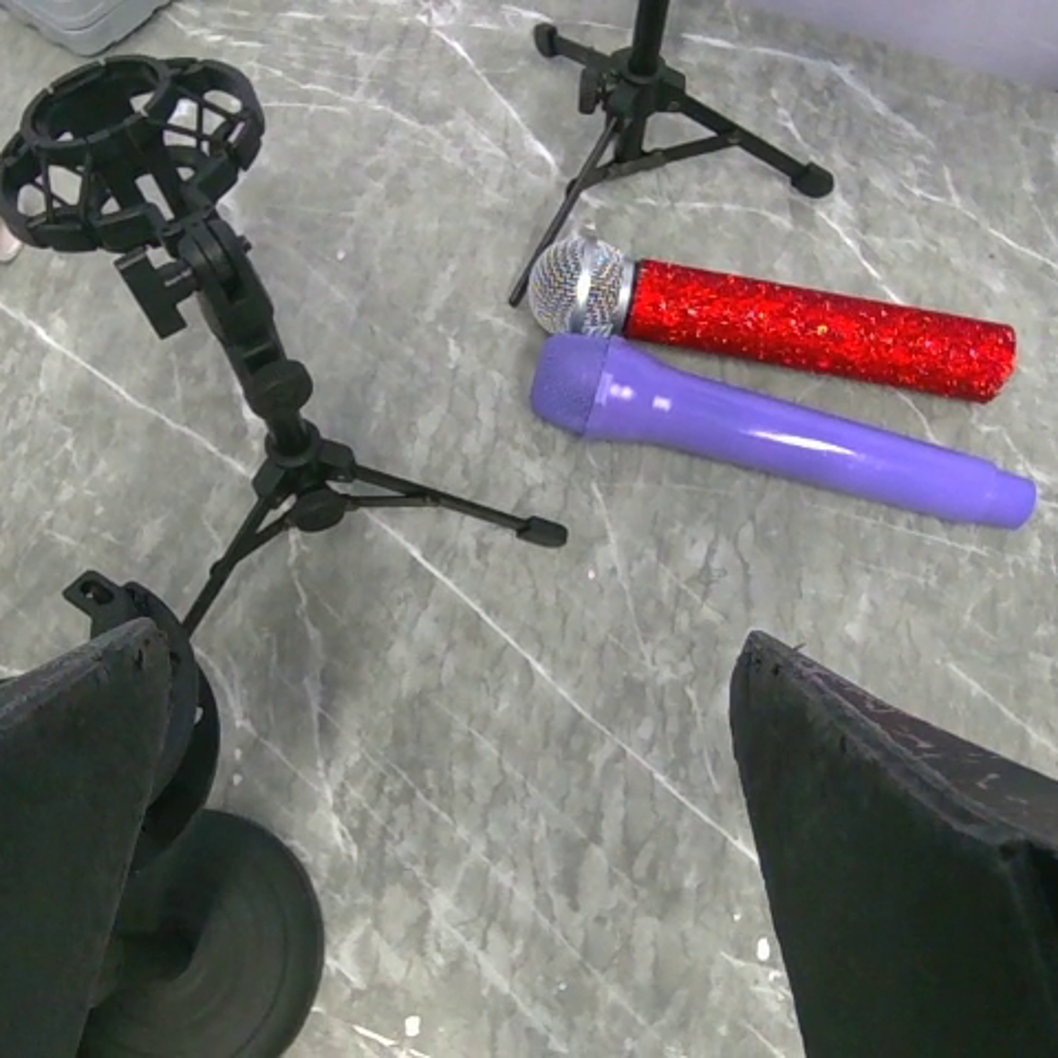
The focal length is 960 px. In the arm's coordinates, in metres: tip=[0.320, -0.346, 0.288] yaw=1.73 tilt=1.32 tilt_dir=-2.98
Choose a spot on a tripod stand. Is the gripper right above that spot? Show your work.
Tripod stand: pixel (144, 126)
Going straight down, the gripper lands at: (479, 852)
Error right in the image ≈ -0.104 m
Error up in the image ≈ 0.195 m
Image right, in the arm's axes = (cos(yaw), sin(yaw)) = (cos(1.73), sin(1.73)) = (-0.159, 0.987)
Image up, in the arm's axes = (-sin(yaw), cos(yaw)) = (-0.987, -0.159)
Move = error right × image right + error up × image up = -0.104 × (-0.159, 0.987) + 0.195 × (-0.987, -0.159) = (-0.176, -0.134) m
Goal = tip + move = (0.320, -0.346) + (-0.176, -0.134) = (0.144, -0.480) m
Distance to move = √((-0.176)² + (-0.134)²) = 0.221 m
Lined up (within 0.02 m)? 0.221 ≥ 0.02, so no
